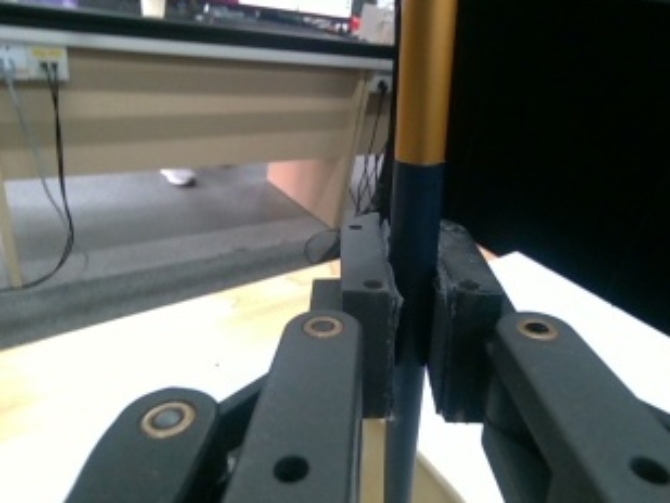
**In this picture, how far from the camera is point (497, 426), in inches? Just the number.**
3.0

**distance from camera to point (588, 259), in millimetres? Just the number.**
890

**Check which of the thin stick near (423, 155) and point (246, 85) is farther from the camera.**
point (246, 85)

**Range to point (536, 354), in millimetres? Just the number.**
67

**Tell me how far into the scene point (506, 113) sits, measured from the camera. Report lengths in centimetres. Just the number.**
98.1

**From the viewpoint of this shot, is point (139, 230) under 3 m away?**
yes

